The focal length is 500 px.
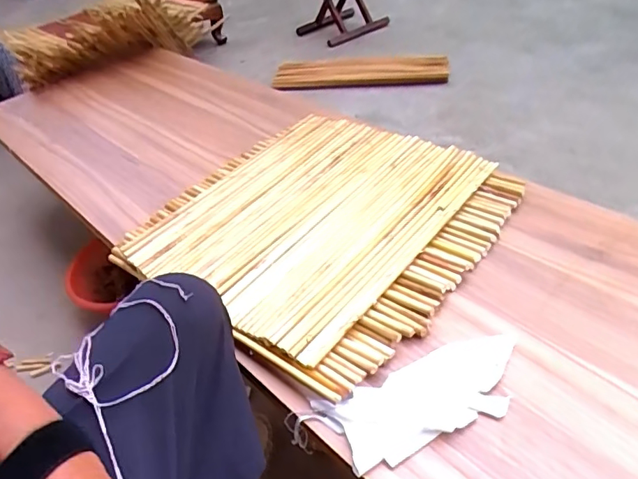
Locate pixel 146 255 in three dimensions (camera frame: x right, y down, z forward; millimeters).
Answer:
(-238, 22, 686)

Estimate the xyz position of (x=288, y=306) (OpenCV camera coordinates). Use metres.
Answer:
(-0.035, 0.077, 0.576)

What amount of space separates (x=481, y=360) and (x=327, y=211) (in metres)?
0.295

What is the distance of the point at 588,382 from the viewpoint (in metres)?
0.483

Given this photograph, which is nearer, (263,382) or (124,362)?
(124,362)

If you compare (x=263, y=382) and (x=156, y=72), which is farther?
(x=156, y=72)

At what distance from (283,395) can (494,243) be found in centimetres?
32.5

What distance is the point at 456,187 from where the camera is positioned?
0.688m

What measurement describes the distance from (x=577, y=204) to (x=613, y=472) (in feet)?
1.188

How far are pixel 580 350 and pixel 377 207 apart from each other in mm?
304

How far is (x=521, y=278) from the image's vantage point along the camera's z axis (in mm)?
588

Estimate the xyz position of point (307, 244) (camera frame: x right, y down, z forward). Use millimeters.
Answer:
(-15, 7, 660)

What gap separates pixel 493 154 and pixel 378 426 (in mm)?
832

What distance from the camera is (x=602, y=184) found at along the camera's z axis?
1049 mm

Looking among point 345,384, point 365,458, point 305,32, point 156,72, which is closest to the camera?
point 365,458

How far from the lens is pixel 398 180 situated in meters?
0.722

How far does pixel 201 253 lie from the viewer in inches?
26.54

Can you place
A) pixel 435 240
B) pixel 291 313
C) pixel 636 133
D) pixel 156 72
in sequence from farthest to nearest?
pixel 156 72 → pixel 636 133 → pixel 435 240 → pixel 291 313

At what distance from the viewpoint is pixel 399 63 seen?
1.331 meters

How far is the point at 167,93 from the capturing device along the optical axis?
124.4 centimetres

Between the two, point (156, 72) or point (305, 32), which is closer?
point (156, 72)

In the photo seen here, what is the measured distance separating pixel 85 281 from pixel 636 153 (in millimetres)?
1200

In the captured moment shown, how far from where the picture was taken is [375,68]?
1324mm
